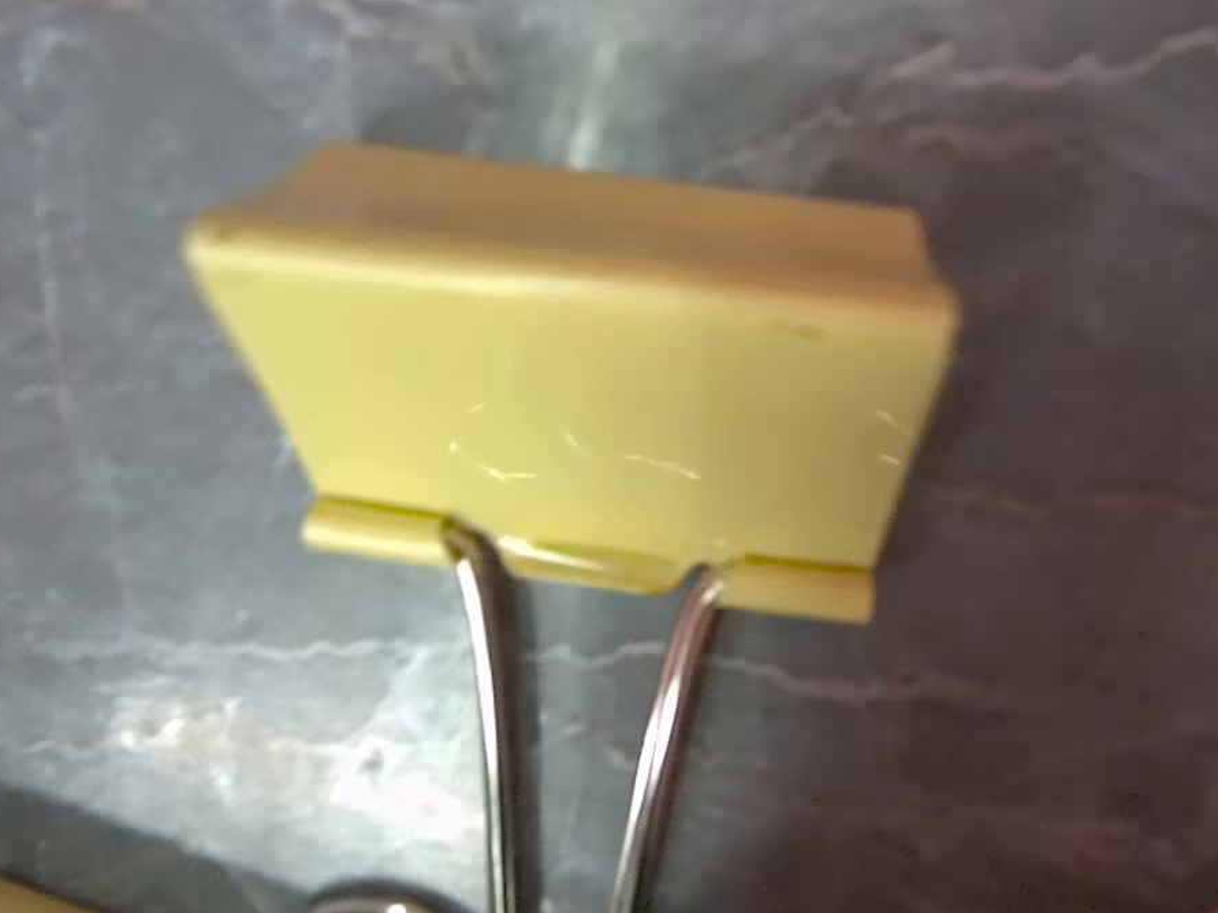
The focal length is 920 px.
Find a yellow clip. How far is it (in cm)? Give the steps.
Pixel: (624, 371)
Opposite edges: (227, 330), (924, 422)
Size in the image = sqrt((924 - 227)**2 + (422 - 330)**2) = 703 px
Actual size ~ 5.0 cm
Depth = focal length * actual size / size in the image = 920 * 5.0 / 703 = 6.5 cm
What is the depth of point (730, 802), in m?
0.091
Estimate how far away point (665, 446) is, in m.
0.069
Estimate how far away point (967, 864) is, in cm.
9.0
